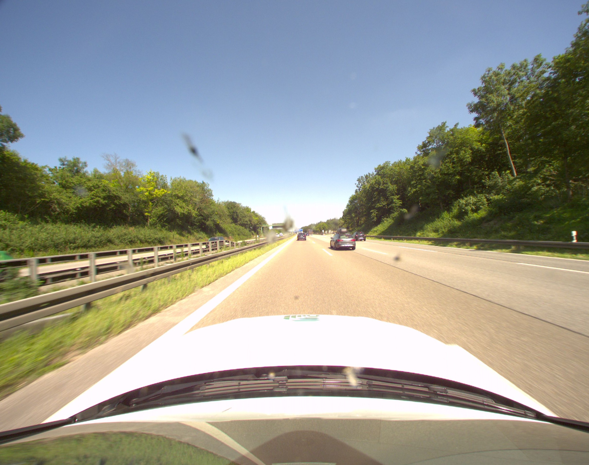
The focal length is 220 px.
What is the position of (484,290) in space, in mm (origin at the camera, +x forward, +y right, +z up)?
(5373, 4531, -1428)

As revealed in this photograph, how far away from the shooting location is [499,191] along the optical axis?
84.4 feet

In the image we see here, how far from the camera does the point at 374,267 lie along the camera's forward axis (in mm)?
9152

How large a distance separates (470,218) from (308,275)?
85.0 ft

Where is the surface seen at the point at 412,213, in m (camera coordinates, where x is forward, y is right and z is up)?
(47.48, 24.56, 3.79)

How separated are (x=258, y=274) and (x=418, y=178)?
1347 inches

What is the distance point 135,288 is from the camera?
5244 mm

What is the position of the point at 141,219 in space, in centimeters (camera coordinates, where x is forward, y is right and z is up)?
(4518, -3213, 240)

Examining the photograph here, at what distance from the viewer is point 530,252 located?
42.8 feet

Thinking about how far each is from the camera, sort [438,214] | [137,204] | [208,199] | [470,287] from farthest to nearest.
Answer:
[208,199], [137,204], [438,214], [470,287]

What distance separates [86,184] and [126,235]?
8.21 meters

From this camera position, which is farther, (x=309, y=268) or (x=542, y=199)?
(x=542, y=199)

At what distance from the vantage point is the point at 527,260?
33.4 ft

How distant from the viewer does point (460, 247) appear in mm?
18383

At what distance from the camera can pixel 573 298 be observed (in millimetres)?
4642

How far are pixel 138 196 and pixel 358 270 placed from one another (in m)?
46.6

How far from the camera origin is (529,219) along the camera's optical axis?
18.1m

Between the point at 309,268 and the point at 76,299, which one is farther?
the point at 309,268

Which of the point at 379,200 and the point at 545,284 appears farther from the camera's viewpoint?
the point at 379,200

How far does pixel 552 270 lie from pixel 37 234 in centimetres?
3803

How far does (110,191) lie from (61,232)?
11359 millimetres

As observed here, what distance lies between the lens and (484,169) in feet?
116

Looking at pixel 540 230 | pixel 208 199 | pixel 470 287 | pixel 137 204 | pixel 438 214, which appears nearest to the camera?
pixel 470 287
